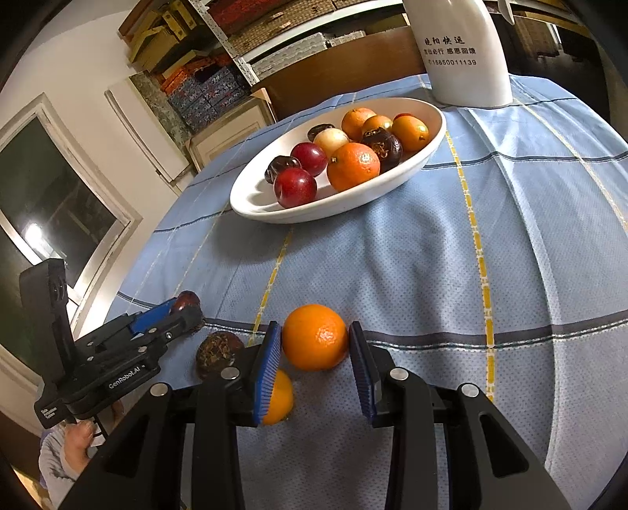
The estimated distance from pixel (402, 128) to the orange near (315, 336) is 197mm.
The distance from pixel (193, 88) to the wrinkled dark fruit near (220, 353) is 1619mm.
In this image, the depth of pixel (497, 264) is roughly 116mm.
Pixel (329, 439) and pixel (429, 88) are 523mm apart.
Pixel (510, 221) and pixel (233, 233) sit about 280mm from each other.
